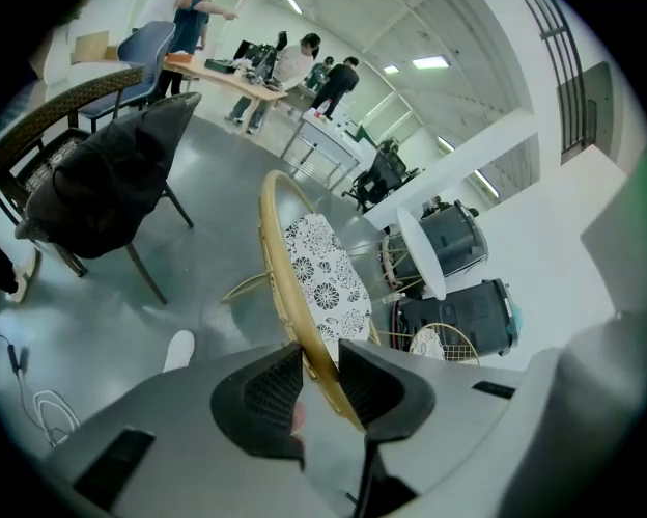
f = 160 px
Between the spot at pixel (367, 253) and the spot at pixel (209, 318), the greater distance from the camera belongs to the spot at pixel (367, 253).
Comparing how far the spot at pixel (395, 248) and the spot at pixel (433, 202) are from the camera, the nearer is the spot at pixel (395, 248).
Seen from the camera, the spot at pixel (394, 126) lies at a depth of 4.63m.
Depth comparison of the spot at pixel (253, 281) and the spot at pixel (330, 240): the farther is the spot at pixel (253, 281).
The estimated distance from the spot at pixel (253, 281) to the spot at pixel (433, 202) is 4.64m.
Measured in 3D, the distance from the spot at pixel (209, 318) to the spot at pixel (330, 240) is 0.64m.
